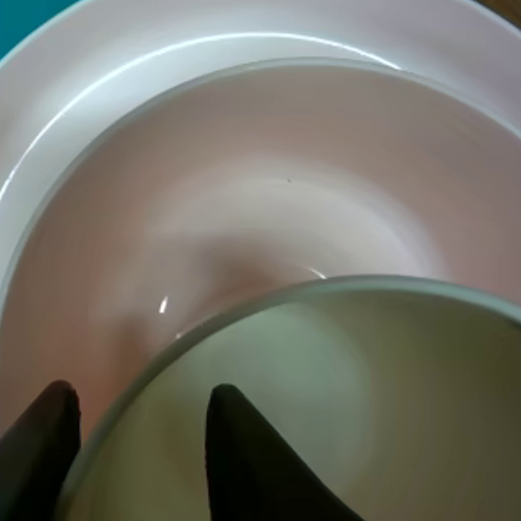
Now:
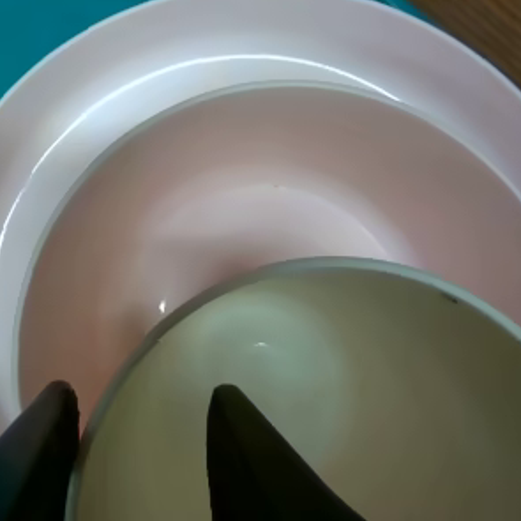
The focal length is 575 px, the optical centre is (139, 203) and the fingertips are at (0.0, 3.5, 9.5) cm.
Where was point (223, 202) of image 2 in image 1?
[229, 197]
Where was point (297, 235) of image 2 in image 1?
[312, 235]
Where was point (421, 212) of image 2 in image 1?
[454, 209]
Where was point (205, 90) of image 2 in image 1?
[209, 72]
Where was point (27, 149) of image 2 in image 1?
[12, 135]
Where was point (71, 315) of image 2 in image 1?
[59, 321]
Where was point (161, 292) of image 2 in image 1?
[161, 295]
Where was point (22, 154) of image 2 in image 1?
[6, 141]
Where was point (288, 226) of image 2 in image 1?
[302, 225]
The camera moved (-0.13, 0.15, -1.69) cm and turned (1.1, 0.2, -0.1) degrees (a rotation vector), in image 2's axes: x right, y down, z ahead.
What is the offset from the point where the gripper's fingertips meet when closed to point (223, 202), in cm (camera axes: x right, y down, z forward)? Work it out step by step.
In image 1: (229, 197)
Lens distortion: small
Corrected for the turn = (229, 197) rotated by (-1.1, -0.2, 0.1) degrees = (227, 208)
Shift in y = 208 - 202 = 6 px, too small to triangulate
Estimated depth ≈ 16.5 cm
Right of the camera = (x - centre x) · depth / focal length = (223 - 139) · 16.5 / 575 = 2.4 cm
Down from the camera = (y - centre y) · depth / focal length = (202 - 203) · 16.5 / 575 = 0.0 cm
Offset = (right, down, depth) - fingertips = (2.4, 0.0, 16.5) - (0.0, 3.5, 9.5) = (2.4, -3.5, 7.0) cm
Would closing now pinch that exact spot? no
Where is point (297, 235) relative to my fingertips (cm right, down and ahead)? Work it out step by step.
In image 1: (312, 235)
Lens distortion: small
Corrected for the turn = (312, 235) rotated by (-1.1, -0.2, 0.1) degrees = (310, 246)
Shift in x = 310 - 297 = 13 px
Pixels from centre = 310 - 139 = 171 px
Depth = (focal length · move right - pixels from centre · move ahead) / shift = (575 · (-0.13) - 171 · (-1.69)) / 13 = (-74.75 - (-288.99)) / 13 = 214.24 / 13 = 16.5 cm
Right of the camera = (x - centre x) · depth / focal length = (297 - 139) · 16.5 / 575 = 4.5 cm
Down from the camera = (y - centre y) · depth / focal length = (235 - 203) · 16.5 / 575 = 0.9 cm
Offset = (right, down, depth) - fingertips = (4.5, 0.9, 16.5) - (0.0, 3.5, 9.5) = (4.5, -2.6, 7.0) cm
Would closing now pinch that exact spot? no
